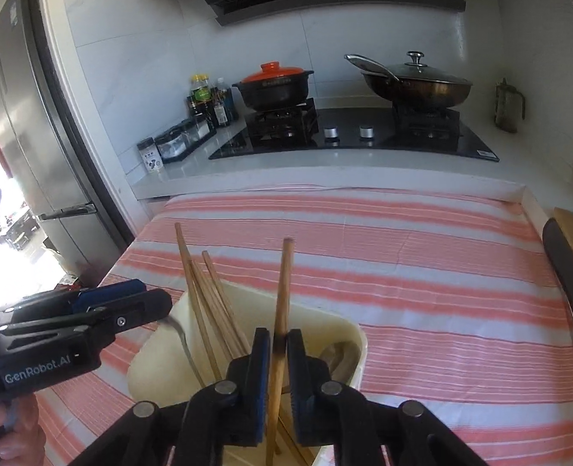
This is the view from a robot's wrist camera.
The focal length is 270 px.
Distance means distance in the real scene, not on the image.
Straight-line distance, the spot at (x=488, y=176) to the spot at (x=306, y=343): 50.0 centimetres.
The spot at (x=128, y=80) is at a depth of 63.5 centimetres.
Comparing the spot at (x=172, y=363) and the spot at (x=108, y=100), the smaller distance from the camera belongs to the spot at (x=172, y=363).
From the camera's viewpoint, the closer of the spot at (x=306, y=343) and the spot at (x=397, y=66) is the spot at (x=306, y=343).
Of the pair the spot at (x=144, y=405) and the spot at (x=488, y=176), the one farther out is the spot at (x=488, y=176).
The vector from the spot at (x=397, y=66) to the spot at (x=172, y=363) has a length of 79.7 centimetres.
